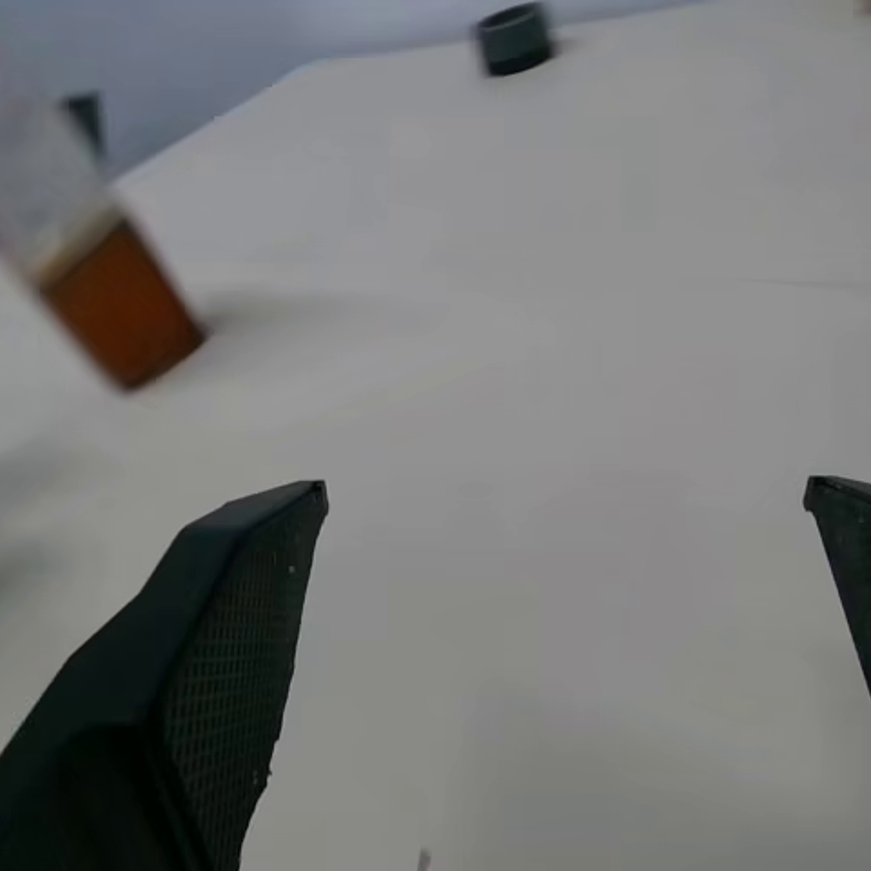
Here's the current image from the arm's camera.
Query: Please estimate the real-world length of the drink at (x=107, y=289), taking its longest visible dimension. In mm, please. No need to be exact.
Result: About 71mm.
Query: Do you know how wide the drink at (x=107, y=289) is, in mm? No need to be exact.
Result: Best guess: 49mm.
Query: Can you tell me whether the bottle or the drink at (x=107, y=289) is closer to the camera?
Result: It's the bottle.
